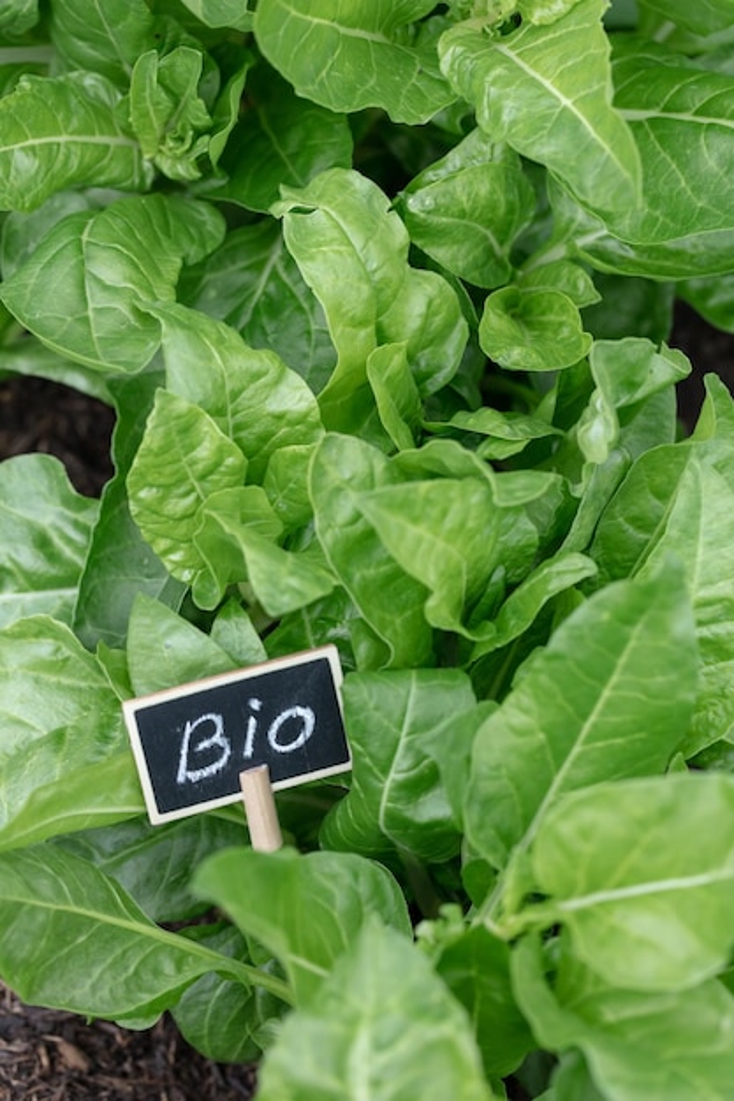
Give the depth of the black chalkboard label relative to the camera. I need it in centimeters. ~72.0 cm
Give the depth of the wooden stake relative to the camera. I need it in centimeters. ~71.4 cm
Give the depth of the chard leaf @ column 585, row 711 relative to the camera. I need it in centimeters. ~65.7 cm
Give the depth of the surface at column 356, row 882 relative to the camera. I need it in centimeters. ~68.7 cm
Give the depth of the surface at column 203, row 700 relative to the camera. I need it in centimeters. ~71.3 cm
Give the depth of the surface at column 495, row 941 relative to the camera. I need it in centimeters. ~65.7 cm
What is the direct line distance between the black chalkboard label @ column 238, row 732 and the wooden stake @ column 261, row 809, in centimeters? ~2.9 cm
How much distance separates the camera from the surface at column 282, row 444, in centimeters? ~75.4 cm
